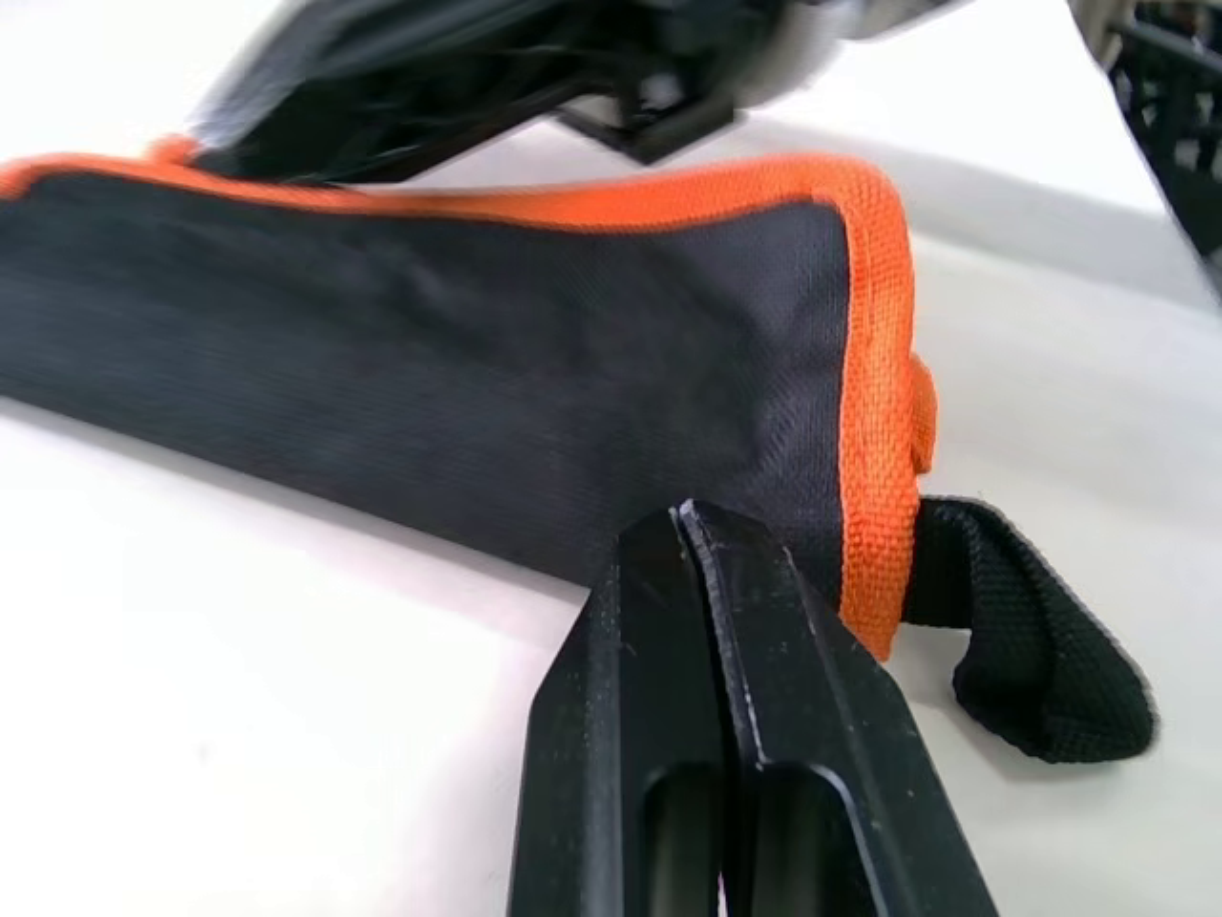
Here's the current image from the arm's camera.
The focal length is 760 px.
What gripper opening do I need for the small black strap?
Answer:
1.9cm
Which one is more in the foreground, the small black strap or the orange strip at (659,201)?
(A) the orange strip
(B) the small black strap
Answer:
B
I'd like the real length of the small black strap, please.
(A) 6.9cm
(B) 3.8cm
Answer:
B
